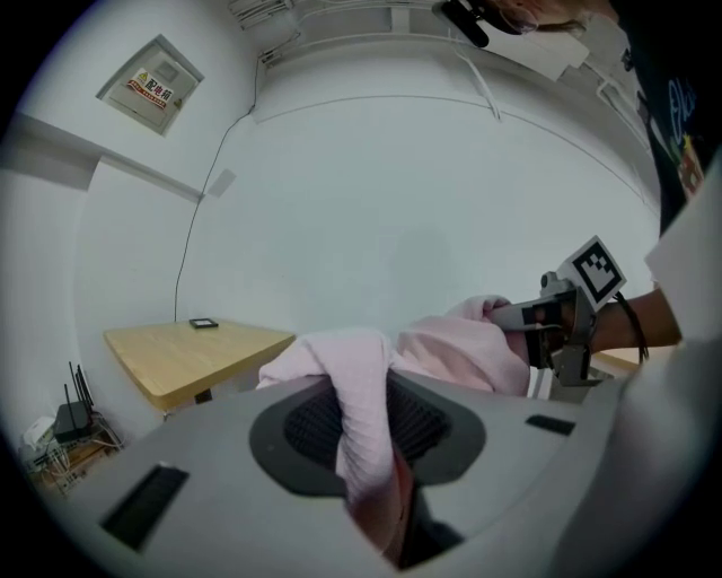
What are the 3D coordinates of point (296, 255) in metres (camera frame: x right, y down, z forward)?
(-0.302, -0.160, 0.744)

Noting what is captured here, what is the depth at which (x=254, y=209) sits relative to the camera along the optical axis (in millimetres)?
776

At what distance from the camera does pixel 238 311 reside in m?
0.784

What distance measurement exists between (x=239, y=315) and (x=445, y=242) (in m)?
1.057

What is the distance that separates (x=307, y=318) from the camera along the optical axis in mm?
738

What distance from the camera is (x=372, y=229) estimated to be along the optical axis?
69.9 centimetres

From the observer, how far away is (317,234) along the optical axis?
0.731 metres

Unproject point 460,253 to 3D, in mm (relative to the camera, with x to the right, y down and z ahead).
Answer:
(414, -155, 646)

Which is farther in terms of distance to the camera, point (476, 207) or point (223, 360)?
point (476, 207)

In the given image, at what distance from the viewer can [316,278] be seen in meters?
0.732

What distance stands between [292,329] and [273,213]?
0.581m

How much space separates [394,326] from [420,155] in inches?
31.87

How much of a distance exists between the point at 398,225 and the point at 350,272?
0.946 feet

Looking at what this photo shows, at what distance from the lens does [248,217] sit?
0.780 m

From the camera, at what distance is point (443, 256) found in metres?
0.657

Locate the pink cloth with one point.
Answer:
[358,420]
